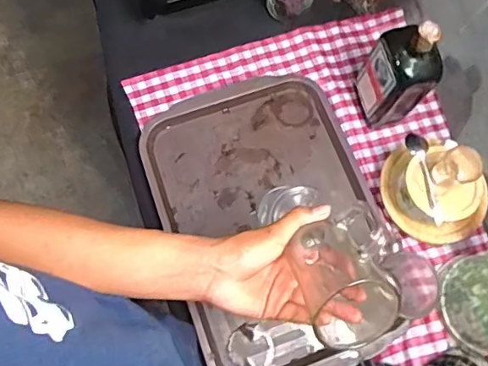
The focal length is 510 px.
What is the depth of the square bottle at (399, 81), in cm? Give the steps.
Endpoints: (361, 108), (440, 30)
Physical span ≈ 15.9 cm
Span in the image = √((440 − 361)² + (108 − 30)²) = 111 px
Depth = focal length × physical span ÷ span in the image = 510 × 15.9 ÷ 111 = 73.1 cm
